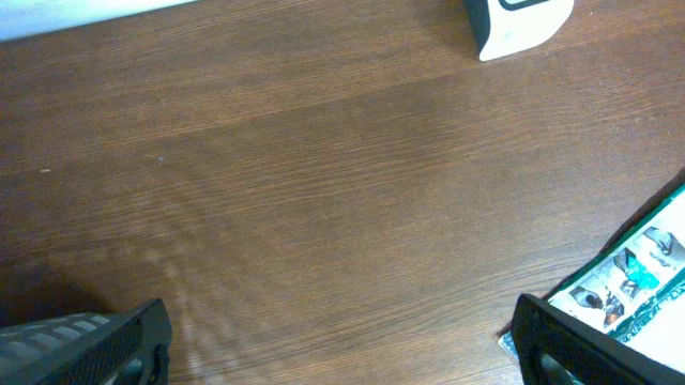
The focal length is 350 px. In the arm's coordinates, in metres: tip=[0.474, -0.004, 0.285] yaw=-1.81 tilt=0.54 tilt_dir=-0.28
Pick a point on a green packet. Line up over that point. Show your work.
Green packet: pixel (619, 294)
Spot straight below the gripper: (336, 244)
Offset right in the image ≈ 0.317 m
Offset up in the image ≈ -0.054 m
Image right, in the arm's axes = (cos(yaw), sin(yaw)) = (cos(-1.81), sin(-1.81)) = (-0.237, -0.972)
Image up, in the arm's axes = (-sin(yaw), cos(yaw)) = (0.972, -0.237)
Move = offset right * image right + offset up * image up = 0.317 * (-0.237, -0.972) + (-0.054) * (0.972, -0.237) = (-0.128, -0.295) m
Target = tip + move = (0.474, -0.004) + (-0.128, -0.295) = (0.346, -0.299) m
Length of the move = sqrt((-0.128)^2 + (-0.295)^2) = 0.322 m
Lined up already (within 0.02 m)? 0.322 >= 0.02, so no
